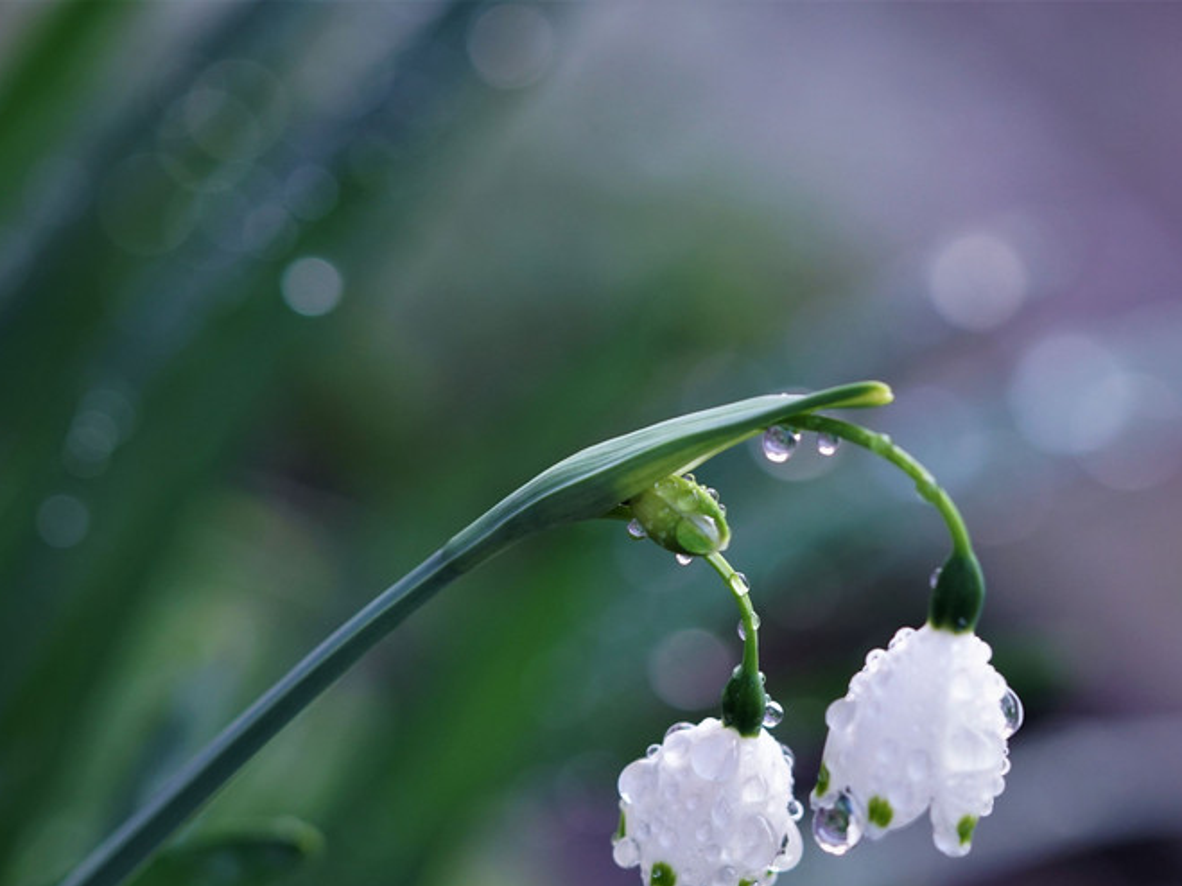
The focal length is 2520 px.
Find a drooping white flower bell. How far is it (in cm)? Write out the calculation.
Position in the image: (915, 743)
Edges: (838, 852), (985, 644)
Size in pixels = √((985 − 838)² + (852 − 644)²) = 255 px
Physical size ≈ 1.9 cm
Distance = focal length × physical size / size in pixels = 2520 × 1.9 / 255 = 18.8 cm
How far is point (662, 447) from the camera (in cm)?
18.3
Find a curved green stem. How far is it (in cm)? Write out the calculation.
Position in the image: (748, 668)
Edges: (725, 558), (750, 734)
Size in pixels = √((750 − 725)² + (734 − 558)²) = 178 px
Physical size ≈ 1.3 cm
Distance = focal length × physical size / size in pixels = 2520 × 1.3 / 178 = 18.4 cm
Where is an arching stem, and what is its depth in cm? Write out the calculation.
Position in the image: (962, 560)
Edges: (827, 415), (980, 616)
Size in pixels = √((980 − 827)² + (616 − 415)²) = 253 px
Physical size ≈ 1.8 cm
Distance = focal length × physical size / size in pixels = 2520 × 1.8 / 253 = 17.9 cm
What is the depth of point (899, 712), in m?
0.185
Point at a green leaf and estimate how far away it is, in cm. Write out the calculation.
Position in the image: (644, 461)
Edges: (447, 546), (876, 381)
Size in pixels = √((876 − 447)² + (546 − 381)²) = 460 px
Physical size ≈ 3.4 cm
Distance = focal length × physical size / size in pixels = 2520 × 3.4 / 460 = 18.6 cm
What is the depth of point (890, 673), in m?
0.186
